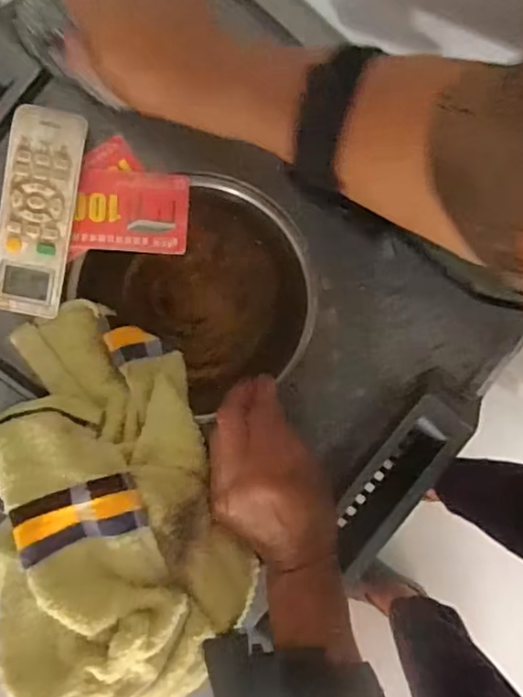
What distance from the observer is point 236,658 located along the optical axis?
39.5cm

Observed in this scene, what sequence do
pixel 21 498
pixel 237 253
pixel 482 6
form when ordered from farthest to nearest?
1. pixel 237 253
2. pixel 21 498
3. pixel 482 6

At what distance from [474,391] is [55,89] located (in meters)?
0.370

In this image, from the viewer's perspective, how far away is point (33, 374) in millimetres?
406

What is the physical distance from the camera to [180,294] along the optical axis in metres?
0.500

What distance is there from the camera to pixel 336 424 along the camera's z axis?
1.447 ft

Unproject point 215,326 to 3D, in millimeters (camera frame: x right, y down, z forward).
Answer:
(-41, -19, 514)

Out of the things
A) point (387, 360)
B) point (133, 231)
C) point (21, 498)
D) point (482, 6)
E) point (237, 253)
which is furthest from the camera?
point (237, 253)

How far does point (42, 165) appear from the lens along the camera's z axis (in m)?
0.371

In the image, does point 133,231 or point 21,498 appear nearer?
point 21,498

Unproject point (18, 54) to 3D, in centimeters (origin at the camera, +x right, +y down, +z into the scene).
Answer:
(-15.8, -19.1, 37.0)

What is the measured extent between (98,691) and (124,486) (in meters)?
0.120

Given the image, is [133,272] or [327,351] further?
[133,272]

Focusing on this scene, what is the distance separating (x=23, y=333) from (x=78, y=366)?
0.142 ft

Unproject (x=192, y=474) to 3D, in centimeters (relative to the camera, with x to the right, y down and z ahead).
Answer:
(-4.8, 8.5, 40.6)

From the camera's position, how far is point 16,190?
0.374m

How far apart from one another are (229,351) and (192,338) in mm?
35

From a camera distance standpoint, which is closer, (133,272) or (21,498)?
(21,498)

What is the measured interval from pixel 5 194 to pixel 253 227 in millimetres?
204

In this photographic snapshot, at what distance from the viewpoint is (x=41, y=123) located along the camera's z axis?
1.214 ft

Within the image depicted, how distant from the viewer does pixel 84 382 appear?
16.20 inches

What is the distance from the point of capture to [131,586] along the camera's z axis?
373mm

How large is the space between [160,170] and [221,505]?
0.232m
